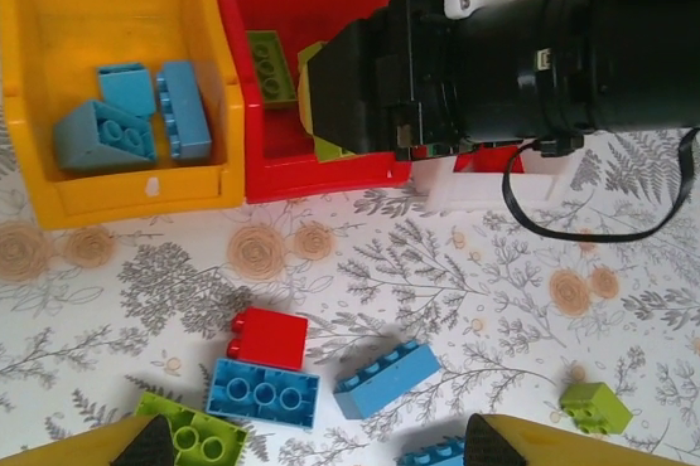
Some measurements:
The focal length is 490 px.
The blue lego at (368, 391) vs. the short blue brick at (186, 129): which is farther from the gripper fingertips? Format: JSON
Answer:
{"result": "short blue brick"}
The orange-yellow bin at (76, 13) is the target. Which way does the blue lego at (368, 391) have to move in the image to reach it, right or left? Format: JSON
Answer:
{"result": "left"}
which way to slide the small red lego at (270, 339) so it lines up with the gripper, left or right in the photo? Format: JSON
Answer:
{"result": "right"}
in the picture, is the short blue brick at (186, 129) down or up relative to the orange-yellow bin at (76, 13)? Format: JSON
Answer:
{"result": "down"}
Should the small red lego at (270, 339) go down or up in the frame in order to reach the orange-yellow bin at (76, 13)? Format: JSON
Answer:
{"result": "up"}
